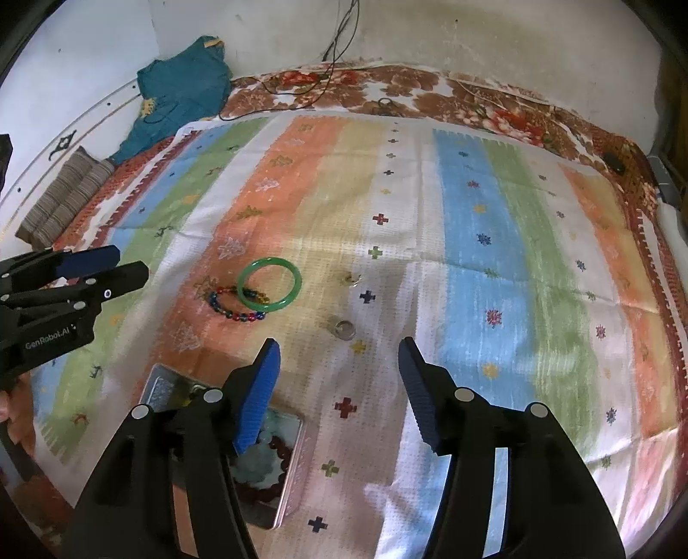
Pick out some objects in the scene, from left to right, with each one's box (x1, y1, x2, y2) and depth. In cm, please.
colorful beaded bracelet: [208, 286, 270, 322]; 28.7 cm
green bangle: [236, 257, 302, 313]; 31.1 cm
silver ring: [334, 320, 356, 341]; 25.8 cm

